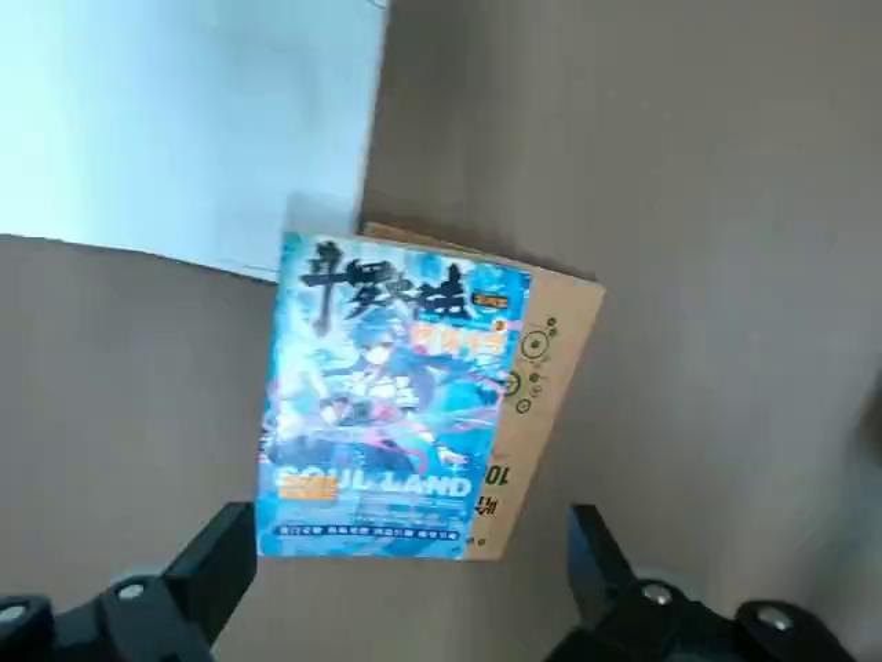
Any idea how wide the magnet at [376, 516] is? I don't see any magnet in this image.
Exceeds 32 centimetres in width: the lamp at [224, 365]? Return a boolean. I don't see a lamp.
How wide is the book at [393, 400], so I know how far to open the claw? ~14.2 centimetres
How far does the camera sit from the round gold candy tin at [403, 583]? I don't see a round gold candy tin.
